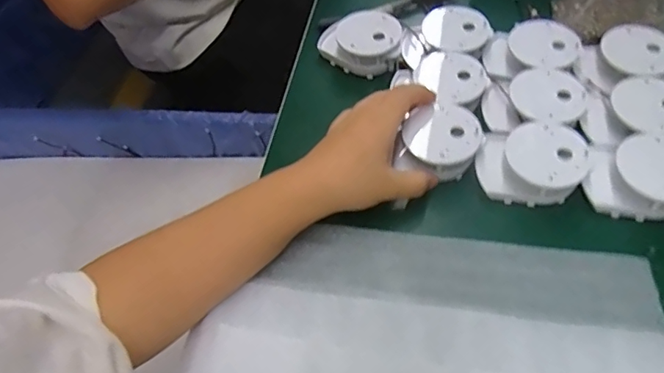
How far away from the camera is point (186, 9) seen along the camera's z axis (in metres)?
0.777

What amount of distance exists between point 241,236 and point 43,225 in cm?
51.8

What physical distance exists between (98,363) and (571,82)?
42.3 cm

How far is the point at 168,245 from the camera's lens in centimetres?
36.3

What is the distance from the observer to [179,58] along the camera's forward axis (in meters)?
0.804

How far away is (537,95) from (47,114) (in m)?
0.630

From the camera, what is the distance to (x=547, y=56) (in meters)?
0.461

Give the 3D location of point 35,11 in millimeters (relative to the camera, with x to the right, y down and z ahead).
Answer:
(-728, -430, 1240)

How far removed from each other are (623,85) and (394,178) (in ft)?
0.727

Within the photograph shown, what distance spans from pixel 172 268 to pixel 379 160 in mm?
171

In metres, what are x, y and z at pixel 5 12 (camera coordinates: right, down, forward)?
(-0.778, -0.416, 1.204)

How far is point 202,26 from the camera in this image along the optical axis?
2.608 ft

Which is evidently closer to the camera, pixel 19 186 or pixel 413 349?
pixel 413 349

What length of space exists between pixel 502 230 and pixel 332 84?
0.737 feet

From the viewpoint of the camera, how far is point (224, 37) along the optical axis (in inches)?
31.78

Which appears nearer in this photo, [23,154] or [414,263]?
[414,263]

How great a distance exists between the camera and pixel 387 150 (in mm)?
386

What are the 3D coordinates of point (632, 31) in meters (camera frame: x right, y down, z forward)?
(0.279, -0.144, 0.470)

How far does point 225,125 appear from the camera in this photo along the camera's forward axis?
70.9 centimetres

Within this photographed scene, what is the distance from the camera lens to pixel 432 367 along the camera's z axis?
32.2 cm

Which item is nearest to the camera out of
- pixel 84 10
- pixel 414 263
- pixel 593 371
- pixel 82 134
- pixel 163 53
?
pixel 593 371

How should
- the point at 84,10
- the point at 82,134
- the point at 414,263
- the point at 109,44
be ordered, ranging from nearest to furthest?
the point at 414,263, the point at 84,10, the point at 82,134, the point at 109,44

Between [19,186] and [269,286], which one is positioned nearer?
[269,286]
